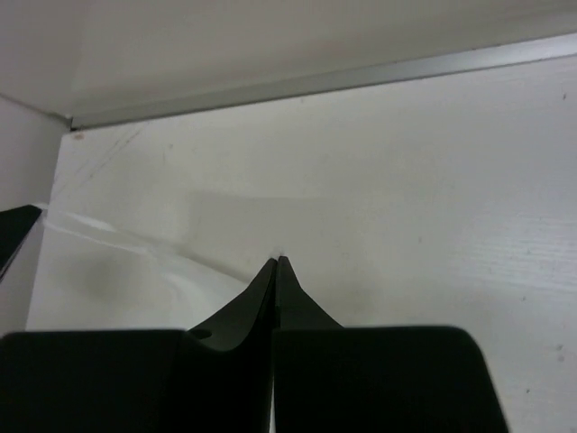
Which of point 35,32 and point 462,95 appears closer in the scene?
point 462,95

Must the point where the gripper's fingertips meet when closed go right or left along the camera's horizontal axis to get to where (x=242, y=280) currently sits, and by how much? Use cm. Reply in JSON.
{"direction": "left", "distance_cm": 5.0}

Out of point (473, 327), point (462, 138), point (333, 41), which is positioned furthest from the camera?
point (333, 41)

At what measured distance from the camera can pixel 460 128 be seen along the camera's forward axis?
330 mm

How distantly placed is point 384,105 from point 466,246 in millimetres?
165

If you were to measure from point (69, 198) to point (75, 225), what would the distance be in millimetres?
55

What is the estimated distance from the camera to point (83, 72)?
1.595ft

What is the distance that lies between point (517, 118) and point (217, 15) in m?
0.291

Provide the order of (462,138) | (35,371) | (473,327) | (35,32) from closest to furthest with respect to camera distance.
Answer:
(35,371) → (473,327) → (462,138) → (35,32)

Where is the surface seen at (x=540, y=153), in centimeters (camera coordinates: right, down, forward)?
(21.2, -5.6, 29.6)

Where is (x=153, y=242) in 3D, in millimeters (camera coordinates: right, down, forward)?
(-192, 32, 498)

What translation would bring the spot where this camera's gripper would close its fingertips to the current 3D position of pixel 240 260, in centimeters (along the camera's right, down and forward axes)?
(-5.4, 2.9, 27.5)

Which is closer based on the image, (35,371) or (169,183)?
(35,371)

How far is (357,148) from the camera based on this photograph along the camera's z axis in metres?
0.376

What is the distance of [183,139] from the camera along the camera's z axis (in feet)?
1.652

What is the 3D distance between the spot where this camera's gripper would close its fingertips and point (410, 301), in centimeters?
21.9

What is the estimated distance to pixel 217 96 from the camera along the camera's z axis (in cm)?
48.7

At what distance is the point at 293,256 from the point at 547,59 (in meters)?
0.298

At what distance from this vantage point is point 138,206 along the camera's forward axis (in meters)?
0.526

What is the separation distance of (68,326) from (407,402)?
0.662m

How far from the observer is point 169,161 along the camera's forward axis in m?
0.510

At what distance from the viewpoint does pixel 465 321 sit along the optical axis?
30.3cm

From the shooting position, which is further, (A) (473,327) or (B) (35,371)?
(A) (473,327)

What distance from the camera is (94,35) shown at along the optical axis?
393mm

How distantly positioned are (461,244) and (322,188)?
0.490 feet

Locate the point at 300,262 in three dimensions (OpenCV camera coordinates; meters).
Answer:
(0.011, 0.047, 0.385)

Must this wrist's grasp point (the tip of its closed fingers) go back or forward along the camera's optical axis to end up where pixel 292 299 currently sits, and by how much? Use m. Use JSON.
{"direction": "back", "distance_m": 0.050}
